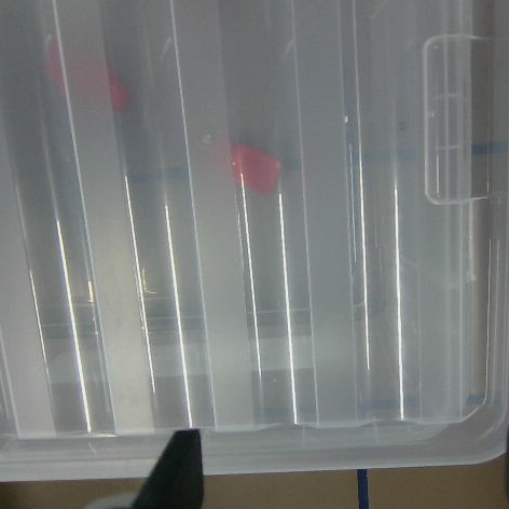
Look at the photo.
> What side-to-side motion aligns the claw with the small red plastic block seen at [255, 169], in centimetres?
My estimate is 6 cm left.
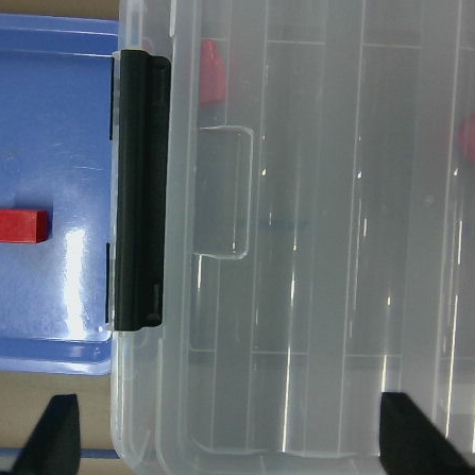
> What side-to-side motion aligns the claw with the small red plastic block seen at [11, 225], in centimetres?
My estimate is 18 cm left.
